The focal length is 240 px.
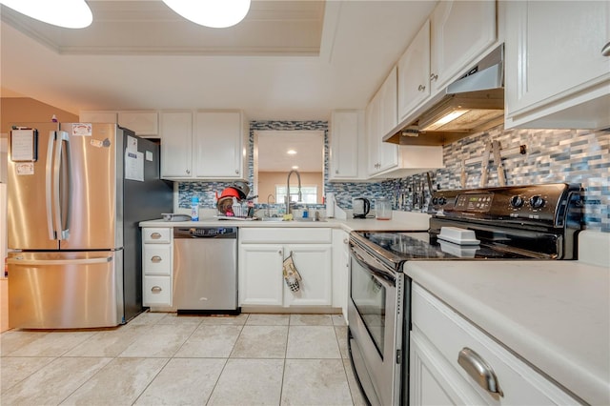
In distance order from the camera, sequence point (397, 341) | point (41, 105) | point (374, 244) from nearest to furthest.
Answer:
point (397, 341) < point (374, 244) < point (41, 105)

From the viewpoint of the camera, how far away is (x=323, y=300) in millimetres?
2170

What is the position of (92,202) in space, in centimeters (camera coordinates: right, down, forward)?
(-167, 0, 189)

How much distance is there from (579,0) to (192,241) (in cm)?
246

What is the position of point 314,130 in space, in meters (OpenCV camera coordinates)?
(0.11, -0.87, 2.86)

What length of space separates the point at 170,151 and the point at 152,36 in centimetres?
110

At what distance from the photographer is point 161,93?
218 cm

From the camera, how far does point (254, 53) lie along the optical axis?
1.64 m

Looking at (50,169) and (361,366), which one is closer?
(361,366)

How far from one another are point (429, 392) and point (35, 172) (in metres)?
2.83

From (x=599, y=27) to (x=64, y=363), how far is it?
2772 mm

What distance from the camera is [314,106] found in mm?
2430

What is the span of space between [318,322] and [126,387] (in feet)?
4.32

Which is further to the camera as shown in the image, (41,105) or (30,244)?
(41,105)

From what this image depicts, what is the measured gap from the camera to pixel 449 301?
57 centimetres

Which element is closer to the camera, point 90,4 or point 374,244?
point 374,244

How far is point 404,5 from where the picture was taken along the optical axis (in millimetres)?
1197

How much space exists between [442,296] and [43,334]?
9.23ft

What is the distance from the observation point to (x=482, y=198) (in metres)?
1.17

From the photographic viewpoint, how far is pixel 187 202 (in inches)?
109

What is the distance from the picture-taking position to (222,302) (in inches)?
84.7

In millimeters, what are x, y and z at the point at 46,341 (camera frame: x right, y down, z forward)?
(-1899, 1017, 1766)

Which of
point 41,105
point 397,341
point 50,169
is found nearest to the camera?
point 397,341
